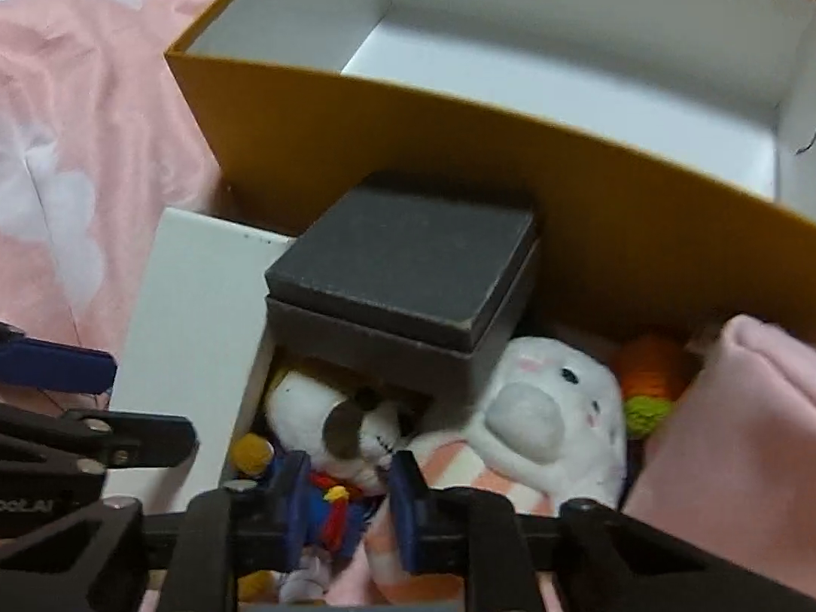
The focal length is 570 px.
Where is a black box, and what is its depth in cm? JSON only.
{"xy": [408, 284], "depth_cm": 16.8}
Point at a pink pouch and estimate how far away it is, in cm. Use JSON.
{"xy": [799, 457], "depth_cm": 10.2}
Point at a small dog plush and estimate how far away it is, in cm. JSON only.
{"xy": [333, 427], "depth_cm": 19.2}
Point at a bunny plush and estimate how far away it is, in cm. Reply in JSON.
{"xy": [543, 419], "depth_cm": 16.3}
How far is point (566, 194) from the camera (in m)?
0.178
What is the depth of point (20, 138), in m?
0.280
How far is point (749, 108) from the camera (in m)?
0.285
